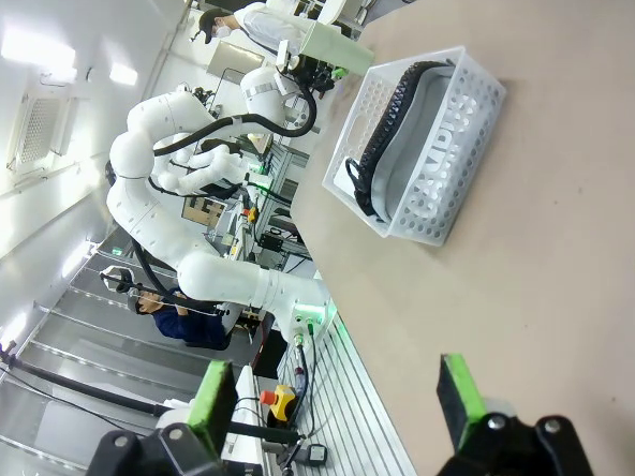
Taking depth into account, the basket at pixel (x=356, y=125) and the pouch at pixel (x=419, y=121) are 23.0 cm apart.
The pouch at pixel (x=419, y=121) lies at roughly 40.6 cm from the camera.
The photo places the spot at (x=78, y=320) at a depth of 327.4 cm.
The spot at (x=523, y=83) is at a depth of 34.5 cm.
